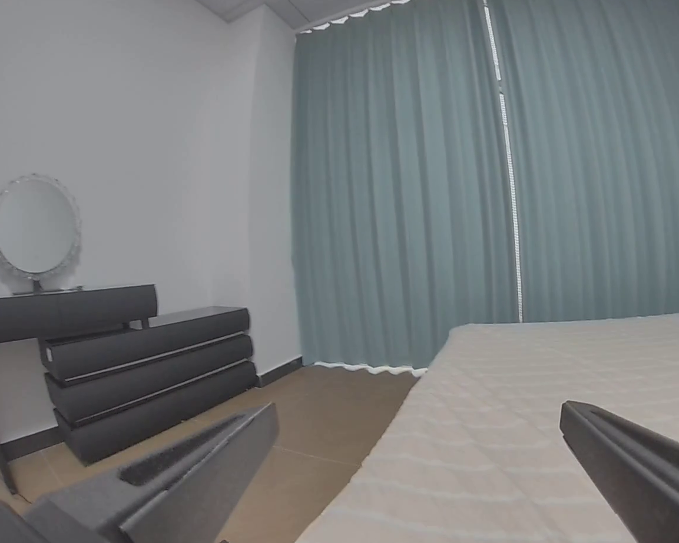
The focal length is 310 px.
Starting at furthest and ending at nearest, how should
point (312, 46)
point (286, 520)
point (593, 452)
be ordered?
point (312, 46)
point (286, 520)
point (593, 452)

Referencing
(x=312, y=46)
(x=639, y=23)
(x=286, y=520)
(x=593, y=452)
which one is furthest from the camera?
(x=312, y=46)

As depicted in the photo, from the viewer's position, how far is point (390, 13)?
6.442ft

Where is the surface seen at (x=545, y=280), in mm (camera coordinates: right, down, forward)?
(1226, 68, 1568)

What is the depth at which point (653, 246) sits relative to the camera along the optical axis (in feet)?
3.972

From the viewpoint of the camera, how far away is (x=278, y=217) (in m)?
2.311

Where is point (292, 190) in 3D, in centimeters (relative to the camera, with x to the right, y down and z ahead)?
(-38.8, -63.4, 243.5)

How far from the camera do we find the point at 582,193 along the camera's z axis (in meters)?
1.420

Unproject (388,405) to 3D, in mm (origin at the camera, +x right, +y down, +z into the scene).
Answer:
(248, 748, 1623)

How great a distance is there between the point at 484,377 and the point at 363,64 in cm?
233.6

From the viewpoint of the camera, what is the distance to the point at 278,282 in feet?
7.525

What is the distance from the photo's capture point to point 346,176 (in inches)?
86.81

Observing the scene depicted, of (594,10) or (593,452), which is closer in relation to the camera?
(593,452)

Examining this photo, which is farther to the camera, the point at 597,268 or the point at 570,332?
the point at 597,268

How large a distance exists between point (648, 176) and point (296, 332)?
2720mm

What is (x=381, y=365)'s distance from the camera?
7.082 ft

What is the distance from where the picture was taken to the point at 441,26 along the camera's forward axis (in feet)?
5.802

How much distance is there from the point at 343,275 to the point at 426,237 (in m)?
0.678

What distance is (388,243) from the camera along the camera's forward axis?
2079mm

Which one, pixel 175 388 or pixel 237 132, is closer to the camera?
pixel 175 388

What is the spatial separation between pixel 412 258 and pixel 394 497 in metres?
1.701

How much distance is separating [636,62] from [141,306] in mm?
3265

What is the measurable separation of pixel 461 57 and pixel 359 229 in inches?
56.28
